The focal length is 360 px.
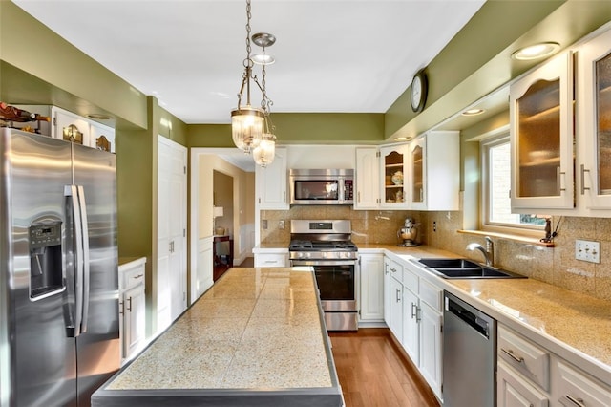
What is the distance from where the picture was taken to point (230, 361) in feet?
3.53

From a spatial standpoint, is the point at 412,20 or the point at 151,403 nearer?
the point at 151,403

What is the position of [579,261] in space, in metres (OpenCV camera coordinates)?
(1.43, 0.30, 1.86)

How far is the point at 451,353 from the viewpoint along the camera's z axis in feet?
7.00

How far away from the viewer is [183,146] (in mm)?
4195

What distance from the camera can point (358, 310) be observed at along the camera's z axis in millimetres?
3861

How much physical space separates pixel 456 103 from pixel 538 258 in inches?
44.2

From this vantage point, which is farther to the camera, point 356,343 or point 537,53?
point 356,343

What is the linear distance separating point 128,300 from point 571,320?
296 cm

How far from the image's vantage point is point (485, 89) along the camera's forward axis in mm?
2137

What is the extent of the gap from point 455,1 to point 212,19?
124 cm

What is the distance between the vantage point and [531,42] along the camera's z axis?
1.52 m

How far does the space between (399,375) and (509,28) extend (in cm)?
251

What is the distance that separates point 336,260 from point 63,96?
275 centimetres

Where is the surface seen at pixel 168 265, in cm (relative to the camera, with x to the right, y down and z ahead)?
(-145, 65, 377)

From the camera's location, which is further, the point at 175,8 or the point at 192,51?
the point at 192,51

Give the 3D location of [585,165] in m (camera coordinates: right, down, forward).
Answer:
(1.11, -0.15, 1.40)

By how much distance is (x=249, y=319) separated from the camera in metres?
1.46

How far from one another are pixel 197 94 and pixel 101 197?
1369 mm

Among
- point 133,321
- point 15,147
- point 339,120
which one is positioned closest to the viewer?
point 15,147

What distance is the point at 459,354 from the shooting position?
2012 millimetres

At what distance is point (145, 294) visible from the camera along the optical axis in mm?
3334

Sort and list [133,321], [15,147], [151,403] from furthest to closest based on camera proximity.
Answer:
[133,321], [15,147], [151,403]
